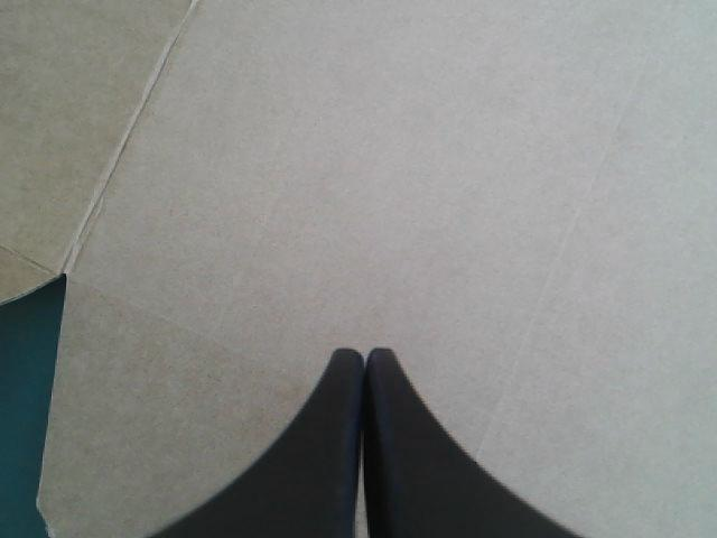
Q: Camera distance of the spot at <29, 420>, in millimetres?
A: Approx. 232 millimetres.
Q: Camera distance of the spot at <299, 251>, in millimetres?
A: Approx. 233 millimetres.
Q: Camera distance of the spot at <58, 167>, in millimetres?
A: Approx. 238 millimetres.
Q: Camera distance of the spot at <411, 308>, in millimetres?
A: Approx. 231 millimetres.
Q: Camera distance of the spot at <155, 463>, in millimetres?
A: Approx. 229 millimetres.
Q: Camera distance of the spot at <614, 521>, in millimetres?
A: Approx. 224 millimetres.
